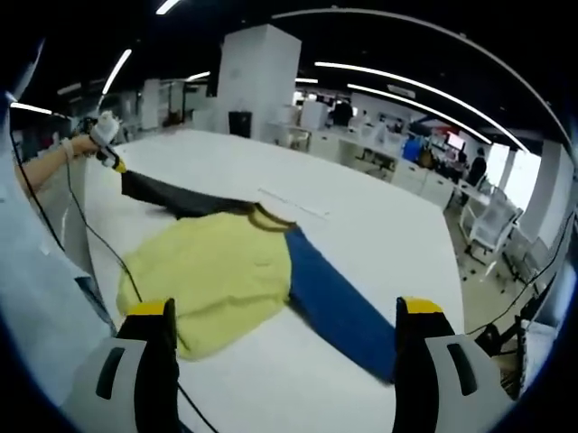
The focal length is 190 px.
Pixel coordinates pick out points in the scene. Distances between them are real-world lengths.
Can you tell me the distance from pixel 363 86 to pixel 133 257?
6.827 m

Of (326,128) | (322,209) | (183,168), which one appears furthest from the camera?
(326,128)

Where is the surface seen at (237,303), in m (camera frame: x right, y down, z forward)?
(-0.081, 0.145, 0.293)

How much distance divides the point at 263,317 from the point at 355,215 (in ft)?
1.477

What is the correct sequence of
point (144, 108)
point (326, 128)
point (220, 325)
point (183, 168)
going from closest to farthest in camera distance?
point (220, 325) < point (183, 168) < point (326, 128) < point (144, 108)

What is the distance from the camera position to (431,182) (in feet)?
5.653

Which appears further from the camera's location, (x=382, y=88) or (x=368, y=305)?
(x=382, y=88)

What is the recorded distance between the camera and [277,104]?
9.465 feet

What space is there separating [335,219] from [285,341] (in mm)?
392

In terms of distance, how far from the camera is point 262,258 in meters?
0.392

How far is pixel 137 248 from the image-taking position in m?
0.346

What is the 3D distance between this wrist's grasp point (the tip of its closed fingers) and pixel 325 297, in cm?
22.5

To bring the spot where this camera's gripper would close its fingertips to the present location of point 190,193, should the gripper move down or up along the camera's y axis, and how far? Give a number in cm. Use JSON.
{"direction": "up", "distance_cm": 12.5}

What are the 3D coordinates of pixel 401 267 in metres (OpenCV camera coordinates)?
(0.296, 0.127, 0.412)

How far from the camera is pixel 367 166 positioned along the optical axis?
388.2 centimetres

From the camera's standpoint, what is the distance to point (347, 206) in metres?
0.645

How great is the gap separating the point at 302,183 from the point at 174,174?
0.545m

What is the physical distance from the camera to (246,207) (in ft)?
1.718

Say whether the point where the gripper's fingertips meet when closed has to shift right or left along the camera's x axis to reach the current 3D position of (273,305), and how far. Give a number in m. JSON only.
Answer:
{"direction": "left", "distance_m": 0.032}

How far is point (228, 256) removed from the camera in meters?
0.381

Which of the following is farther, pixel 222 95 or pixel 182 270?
pixel 222 95

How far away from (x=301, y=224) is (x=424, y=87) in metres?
5.145

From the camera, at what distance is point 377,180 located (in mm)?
937

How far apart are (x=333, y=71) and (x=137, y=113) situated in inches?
247.99

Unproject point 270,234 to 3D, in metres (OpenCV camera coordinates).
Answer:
(-0.036, 0.041, 0.459)

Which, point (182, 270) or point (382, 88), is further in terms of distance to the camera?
point (382, 88)

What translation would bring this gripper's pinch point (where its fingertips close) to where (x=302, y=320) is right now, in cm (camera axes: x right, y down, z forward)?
(1.8, 11.7, 15.8)
